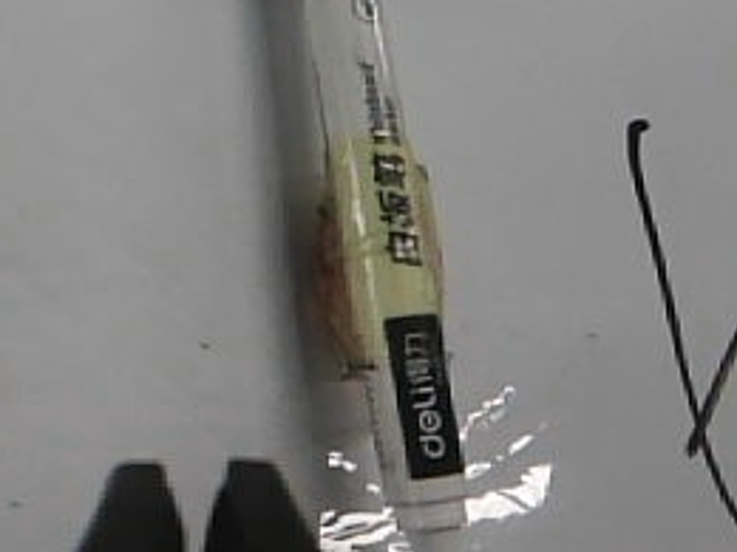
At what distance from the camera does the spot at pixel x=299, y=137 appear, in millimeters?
It's about 269 millimeters away.

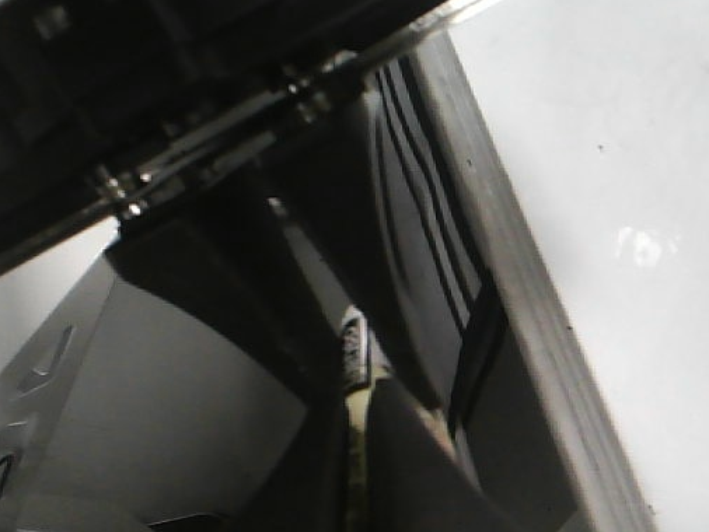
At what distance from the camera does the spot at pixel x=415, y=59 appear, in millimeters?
It's about 344 millimeters away.

